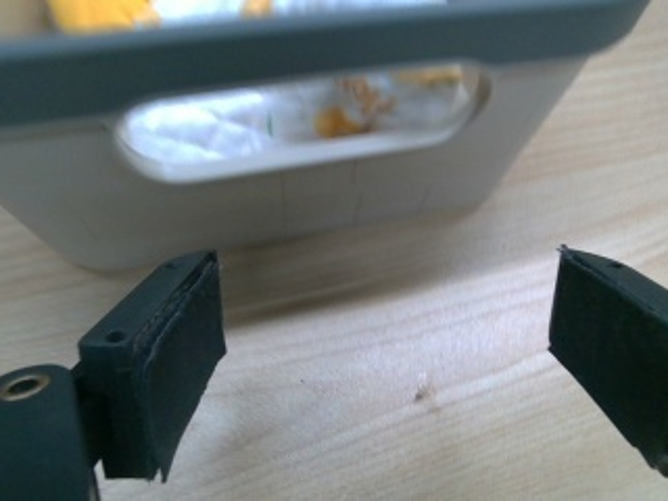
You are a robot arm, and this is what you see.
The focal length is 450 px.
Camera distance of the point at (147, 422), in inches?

About 2.6 in.

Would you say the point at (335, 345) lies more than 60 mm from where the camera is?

Yes

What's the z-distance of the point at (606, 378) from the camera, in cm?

Roughly 8.1 cm from the viewpoint.

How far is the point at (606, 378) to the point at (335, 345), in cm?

It comes to 8.2 cm.

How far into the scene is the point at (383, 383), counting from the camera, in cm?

The point at (383, 383) sits about 14.2 cm away.

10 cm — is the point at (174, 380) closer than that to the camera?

Yes

